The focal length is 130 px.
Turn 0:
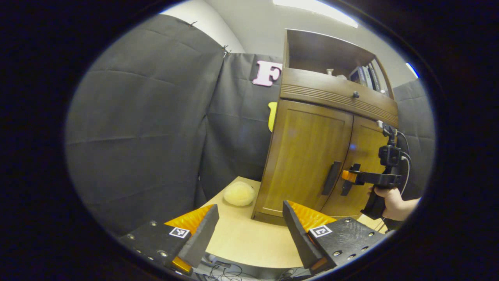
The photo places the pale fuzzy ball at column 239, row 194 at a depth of 61 cm.
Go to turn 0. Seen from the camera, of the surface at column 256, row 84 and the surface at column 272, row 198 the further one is the surface at column 256, row 84.
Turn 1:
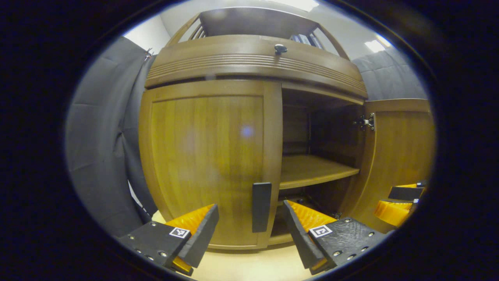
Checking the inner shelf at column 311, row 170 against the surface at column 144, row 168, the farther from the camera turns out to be the inner shelf at column 311, row 170.
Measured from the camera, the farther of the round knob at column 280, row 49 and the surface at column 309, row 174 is the surface at column 309, row 174.
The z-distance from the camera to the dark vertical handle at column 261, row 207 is 20 cm.
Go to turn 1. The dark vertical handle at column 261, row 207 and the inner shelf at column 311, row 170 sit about 23 cm from each other.
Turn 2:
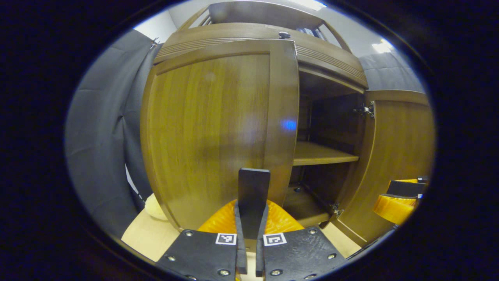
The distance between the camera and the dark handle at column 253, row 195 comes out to 13 cm.
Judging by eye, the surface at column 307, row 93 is 48 cm from the camera.
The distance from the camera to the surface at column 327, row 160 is 28 cm.
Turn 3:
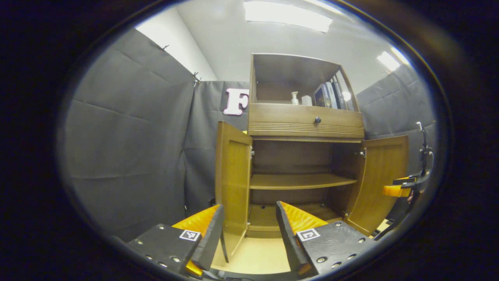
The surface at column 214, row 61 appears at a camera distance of 194 cm.
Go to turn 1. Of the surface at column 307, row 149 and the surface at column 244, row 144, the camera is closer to the surface at column 244, row 144.
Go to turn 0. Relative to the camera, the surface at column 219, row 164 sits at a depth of 115 cm.
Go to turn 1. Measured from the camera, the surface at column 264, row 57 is 21 cm away.
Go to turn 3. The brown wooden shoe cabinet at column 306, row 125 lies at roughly 51 cm from the camera.
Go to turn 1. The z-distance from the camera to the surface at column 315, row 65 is 22 cm.
